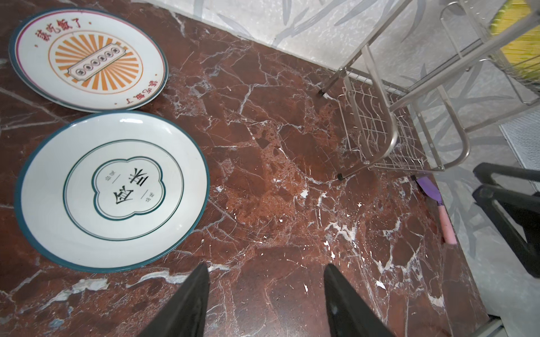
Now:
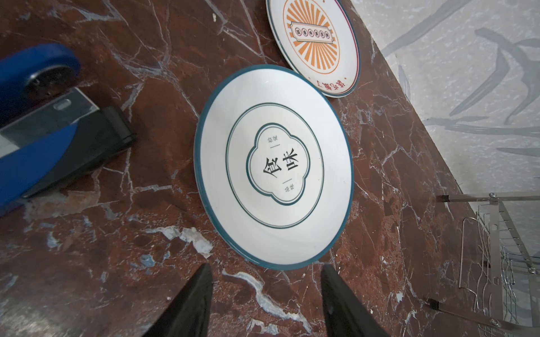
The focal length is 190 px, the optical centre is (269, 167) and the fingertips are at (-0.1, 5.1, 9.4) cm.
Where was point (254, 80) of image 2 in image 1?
[53, 150]
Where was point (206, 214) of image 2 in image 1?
[80, 269]
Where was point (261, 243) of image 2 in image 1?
[149, 247]
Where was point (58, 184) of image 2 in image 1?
out of view
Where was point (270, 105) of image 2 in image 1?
[90, 153]
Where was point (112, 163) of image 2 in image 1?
out of view
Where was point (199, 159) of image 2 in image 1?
[36, 242]
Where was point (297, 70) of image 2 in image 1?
[94, 110]
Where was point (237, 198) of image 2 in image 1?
[103, 238]
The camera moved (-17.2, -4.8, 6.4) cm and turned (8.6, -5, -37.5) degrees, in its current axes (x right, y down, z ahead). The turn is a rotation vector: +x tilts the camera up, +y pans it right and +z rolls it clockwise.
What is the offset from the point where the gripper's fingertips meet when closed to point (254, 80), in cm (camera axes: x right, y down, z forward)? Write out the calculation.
Match in image 1: (53, 150)
Lens distortion: small
Without the rotation = (53, 150) rotated by (-8.6, 5, 37.5) degrees = (134, 70)
Parallax in x = 134 − 254 = -120 px
Pixels from centre = 134 − 269 = -135 px
Depth = (focal length × move right − pixels from centre × move ahead) ÷ parallax = (190 × (-17.2) − (-135) × 6.4) ÷ (-120) = (-3268 − (-864)) ÷ (-120) = -2404 ÷ (-120) = 20.0 cm
Right of the camera ≈ -1.6 cm
Down from the camera ≈ -8.6 cm
Offset = (right, down, depth) − fingertips = (-1.6, -8.6, 20.0) − (-0.1, 5.1, 9.4) = (-1.5, -13.7, 10.6) cm
Would the fingertips close on that exact spot? no
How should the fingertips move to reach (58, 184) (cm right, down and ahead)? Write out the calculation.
Match in image 1: out of view, so can't triangulate
Estimated depth ≈ 11.3 cm
Right of the camera = (x − centre x) × depth ÷ focal length = (58 − 269) × 11.3 ÷ 190 = -12.5 cm
Down from the camera = (y − centre y) × depth ÷ focal length = (184 − 167) × 11.3 ÷ 190 = 1.0 cm
Offset = (right, down, depth) − fingertips = (-12.5, 1.0, 11.3) − (-0.1, 5.1, 9.4) = (-12.4, -4.1, 1.9) cm
Would the fingertips close on that exact spot? no
